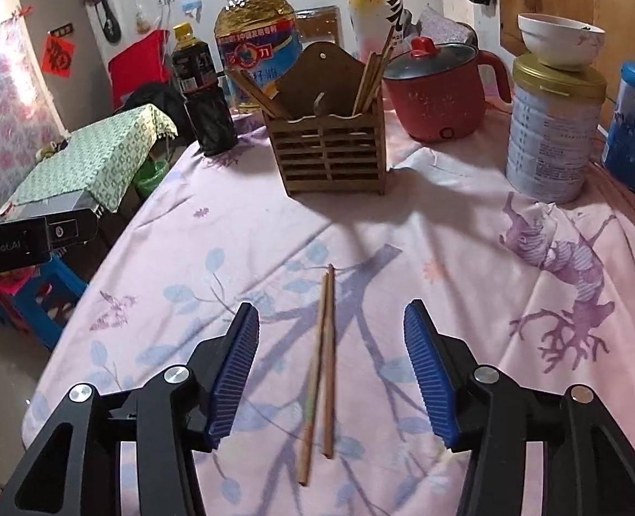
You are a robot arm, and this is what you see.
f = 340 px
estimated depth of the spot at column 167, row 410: 2.8 inches
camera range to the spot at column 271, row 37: 20.7 inches
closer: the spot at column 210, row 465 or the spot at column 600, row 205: The spot at column 210, row 465
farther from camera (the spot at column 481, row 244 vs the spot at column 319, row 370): The spot at column 481, row 244
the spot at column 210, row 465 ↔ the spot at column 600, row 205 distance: 20.1 inches
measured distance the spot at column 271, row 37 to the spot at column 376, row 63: 13.5 inches
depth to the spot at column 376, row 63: 11.7 inches
